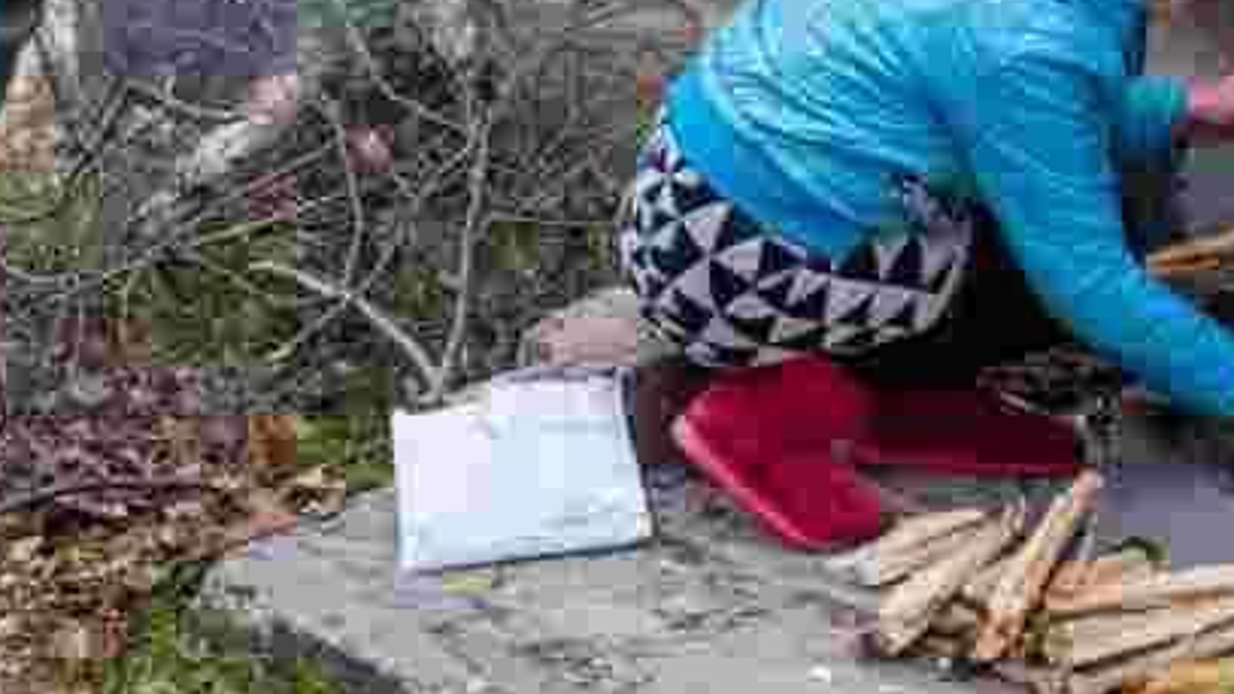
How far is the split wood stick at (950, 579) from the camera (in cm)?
388.4
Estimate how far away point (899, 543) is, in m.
4.113
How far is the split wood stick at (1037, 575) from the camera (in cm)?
390.9
